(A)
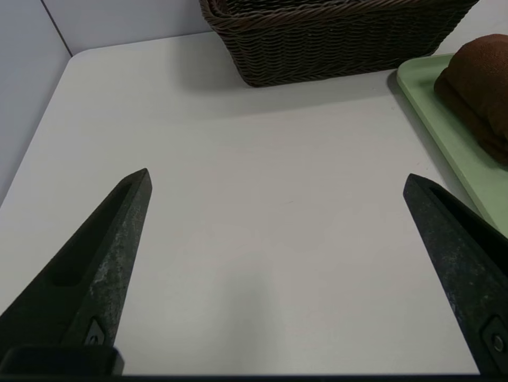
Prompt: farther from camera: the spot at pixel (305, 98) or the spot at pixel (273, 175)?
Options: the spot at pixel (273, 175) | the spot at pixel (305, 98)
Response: the spot at pixel (305, 98)

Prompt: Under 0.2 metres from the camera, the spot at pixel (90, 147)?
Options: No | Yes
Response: No

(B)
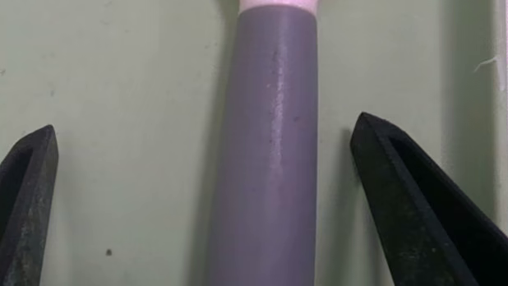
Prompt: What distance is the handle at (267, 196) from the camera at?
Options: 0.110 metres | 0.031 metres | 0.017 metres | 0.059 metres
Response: 0.110 metres

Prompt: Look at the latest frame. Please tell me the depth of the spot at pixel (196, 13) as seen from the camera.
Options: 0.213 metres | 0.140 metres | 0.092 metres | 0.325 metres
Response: 0.140 metres

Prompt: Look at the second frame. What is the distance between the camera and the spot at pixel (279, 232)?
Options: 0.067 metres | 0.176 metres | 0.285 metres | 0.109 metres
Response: 0.109 metres

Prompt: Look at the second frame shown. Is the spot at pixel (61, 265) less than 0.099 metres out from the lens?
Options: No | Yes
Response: No

